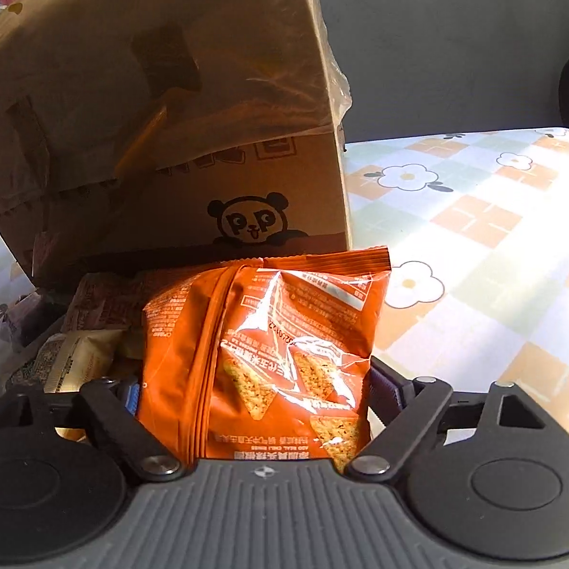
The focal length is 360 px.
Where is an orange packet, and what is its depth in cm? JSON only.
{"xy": [257, 350], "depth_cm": 10.4}
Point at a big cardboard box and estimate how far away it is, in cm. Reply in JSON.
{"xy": [119, 166], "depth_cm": 14.9}
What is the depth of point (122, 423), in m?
0.070
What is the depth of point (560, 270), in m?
0.169
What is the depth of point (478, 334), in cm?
15.9
